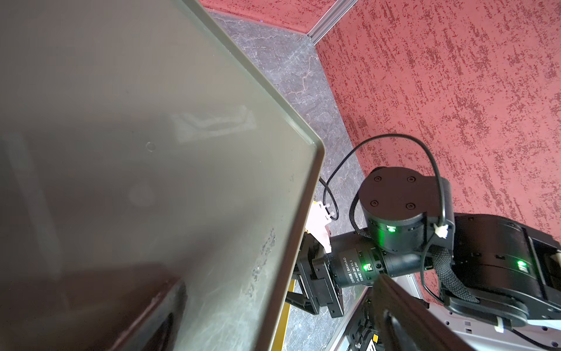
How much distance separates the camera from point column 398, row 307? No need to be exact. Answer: about 8cm
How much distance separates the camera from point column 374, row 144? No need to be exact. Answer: about 69cm
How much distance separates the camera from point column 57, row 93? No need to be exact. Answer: about 9cm
